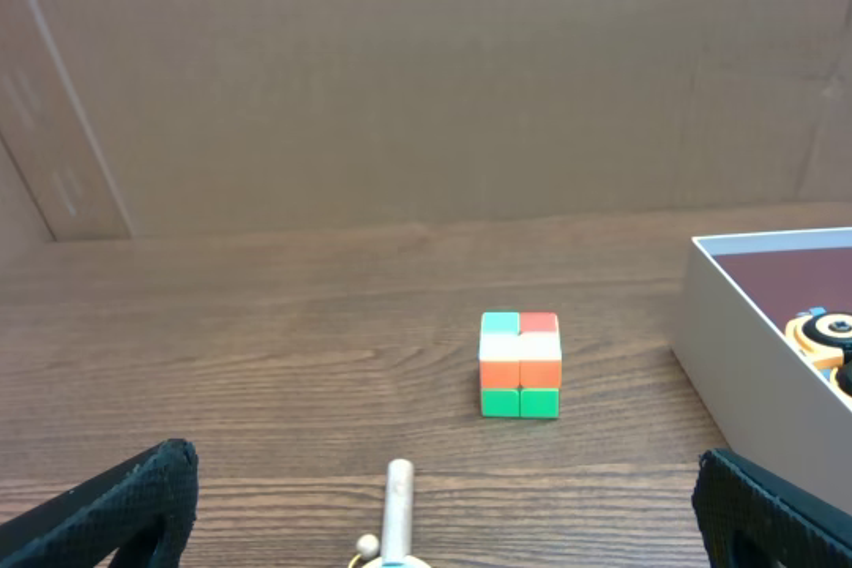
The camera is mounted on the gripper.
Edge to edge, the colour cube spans 4.8 centimetres.
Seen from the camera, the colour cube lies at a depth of 32.0 centimetres.
